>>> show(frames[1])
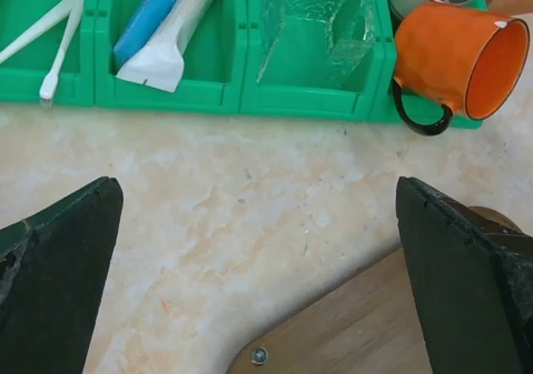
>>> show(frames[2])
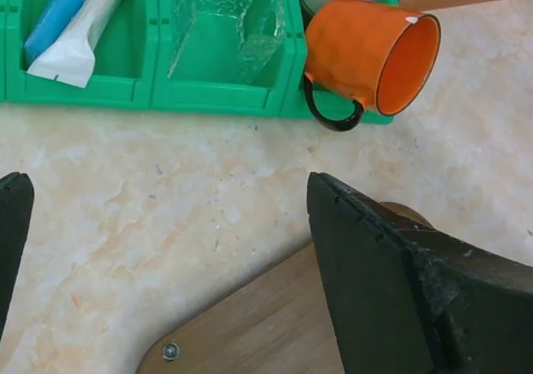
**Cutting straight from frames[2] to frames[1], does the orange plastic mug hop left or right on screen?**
Right

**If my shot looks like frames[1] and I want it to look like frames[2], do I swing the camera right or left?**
Right

